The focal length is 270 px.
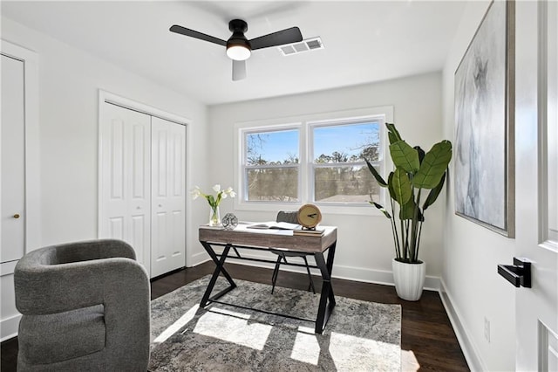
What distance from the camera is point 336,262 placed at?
12.2ft

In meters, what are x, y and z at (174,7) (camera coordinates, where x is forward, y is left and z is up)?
(2.06, 0.79, 1.35)

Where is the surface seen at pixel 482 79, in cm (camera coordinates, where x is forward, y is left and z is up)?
(159, -119, 62)

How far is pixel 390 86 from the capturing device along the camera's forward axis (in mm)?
3443

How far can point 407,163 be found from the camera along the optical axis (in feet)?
8.52

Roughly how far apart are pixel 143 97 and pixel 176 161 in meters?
0.97

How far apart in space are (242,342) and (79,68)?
3028 millimetres

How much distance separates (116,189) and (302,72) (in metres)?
2.56

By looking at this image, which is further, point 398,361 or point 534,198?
point 398,361

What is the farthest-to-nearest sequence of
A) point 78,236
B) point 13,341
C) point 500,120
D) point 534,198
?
1. point 78,236
2. point 13,341
3. point 500,120
4. point 534,198

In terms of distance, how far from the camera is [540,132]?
27.4 inches

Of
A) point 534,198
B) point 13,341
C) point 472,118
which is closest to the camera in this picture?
point 534,198

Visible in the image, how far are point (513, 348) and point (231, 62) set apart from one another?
10.4 ft

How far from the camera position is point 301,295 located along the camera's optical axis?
9.95ft

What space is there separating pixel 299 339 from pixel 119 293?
137 centimetres

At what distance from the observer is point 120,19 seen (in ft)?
7.31

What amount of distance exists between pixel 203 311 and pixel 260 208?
6.03ft

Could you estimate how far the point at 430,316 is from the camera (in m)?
2.54

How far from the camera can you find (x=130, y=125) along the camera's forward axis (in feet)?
10.8

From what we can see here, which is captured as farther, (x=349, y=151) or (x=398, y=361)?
(x=349, y=151)

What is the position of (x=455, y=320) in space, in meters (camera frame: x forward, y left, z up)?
(2.31, -1.50, -1.14)

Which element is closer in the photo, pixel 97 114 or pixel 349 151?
pixel 97 114

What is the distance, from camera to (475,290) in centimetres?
182
